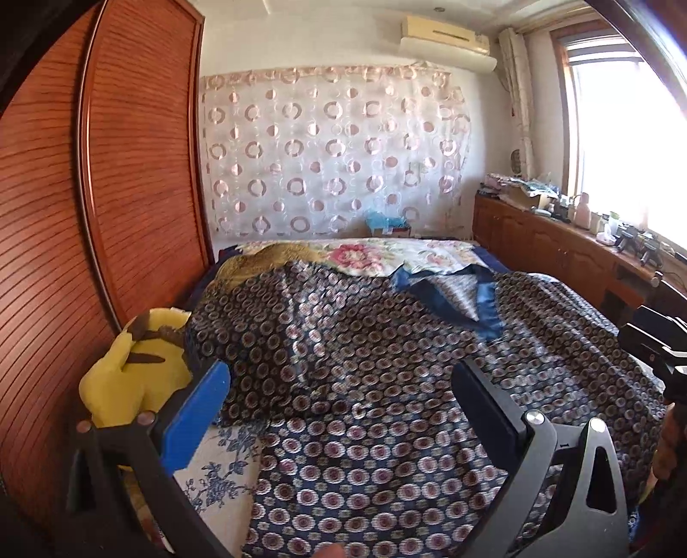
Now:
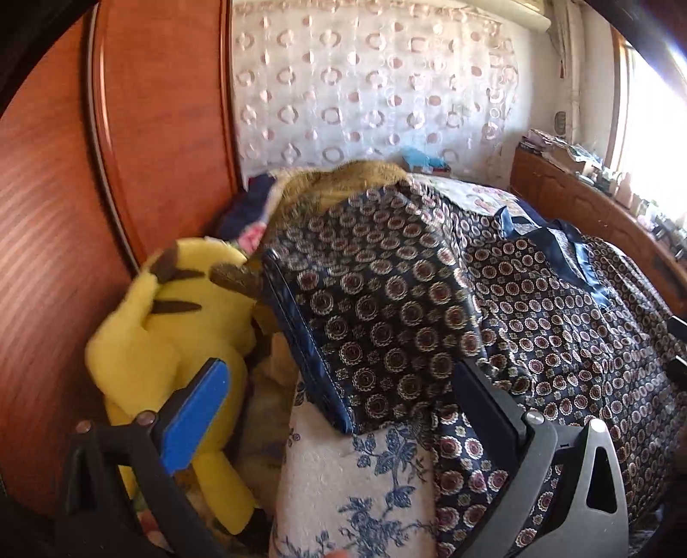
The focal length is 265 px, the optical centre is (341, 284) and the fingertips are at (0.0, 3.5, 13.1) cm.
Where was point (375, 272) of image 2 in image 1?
[236, 330]
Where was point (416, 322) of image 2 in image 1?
[258, 360]
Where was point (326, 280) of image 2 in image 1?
[210, 335]
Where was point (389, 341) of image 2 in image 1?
[244, 372]
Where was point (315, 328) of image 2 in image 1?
[204, 363]
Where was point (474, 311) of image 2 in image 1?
[295, 353]
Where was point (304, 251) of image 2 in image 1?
[212, 319]
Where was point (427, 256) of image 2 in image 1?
[271, 318]
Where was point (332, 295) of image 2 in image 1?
[213, 344]
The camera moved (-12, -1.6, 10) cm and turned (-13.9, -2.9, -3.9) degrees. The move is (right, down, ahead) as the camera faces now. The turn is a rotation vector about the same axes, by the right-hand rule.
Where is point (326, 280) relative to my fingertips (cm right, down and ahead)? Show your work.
Match in image 1: (210, 335)
Lens distortion: too large to triangulate
Estimated depth ≈ 17.3 cm
Right of the camera = (x - centre x) × depth / focal length = (326 - 341) × 17.3 / 265 = -1.0 cm
Down from the camera = (y - centre y) × depth / focal length = (280 - 284) × 17.3 / 265 = -0.3 cm
Offset = (right, down, depth) - fingertips = (-1.0, -0.3, 17.3) - (0.0, 3.5, 13.1) = (-1.0, -3.8, 4.2) cm
Would closing now pinch that exact spot? no
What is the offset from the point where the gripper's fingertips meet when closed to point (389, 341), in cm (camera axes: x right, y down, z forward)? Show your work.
Match in image 1: (244, 372)
Lens distortion: too large to triangulate
Estimated depth ≈ 16.2 cm
Right of the camera = (x - centre x) × depth / focal length = (389 - 341) × 16.2 / 265 = 2.9 cm
Down from the camera = (y - centre y) × depth / focal length = (341 - 284) × 16.2 / 265 = 3.5 cm
Offset = (right, down, depth) - fingertips = (2.9, 3.5, 16.2) - (0.0, 3.5, 13.1) = (2.9, 0.0, 3.1) cm
Would closing now pinch that exact spot? no
